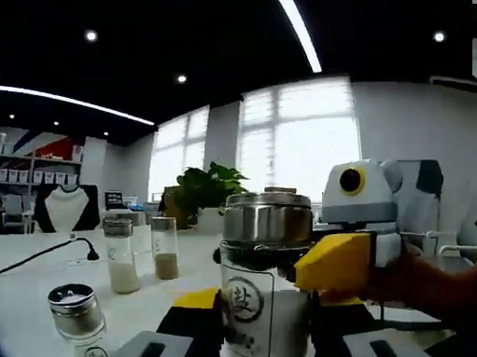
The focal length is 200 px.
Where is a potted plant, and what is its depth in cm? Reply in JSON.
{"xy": [203, 192], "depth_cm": 95.6}
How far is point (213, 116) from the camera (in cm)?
317.8
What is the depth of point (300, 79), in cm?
247.9
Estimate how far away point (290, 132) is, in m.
2.611
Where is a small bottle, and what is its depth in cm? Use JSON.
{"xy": [118, 227], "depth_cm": 24.8}
